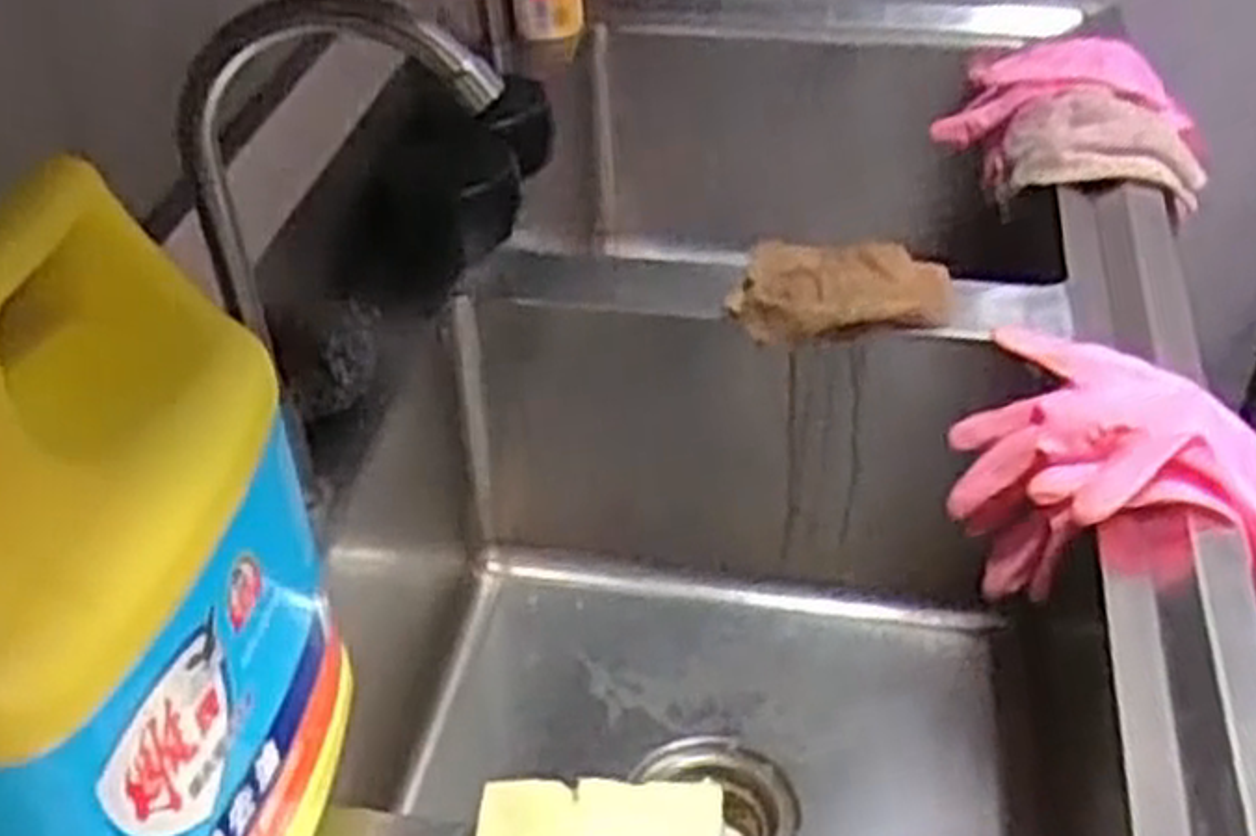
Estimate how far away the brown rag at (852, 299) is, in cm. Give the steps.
Edges: (726, 296), (953, 296)
Actual size ≈ 15.0 cm
Size in pixels = 953 - 726 = 227 px
Focal length ≈ 1420 px
Distance from the camera = focal length · actual size / size in pixels = 1420 · 15.0 / 227 = 93.8 cm
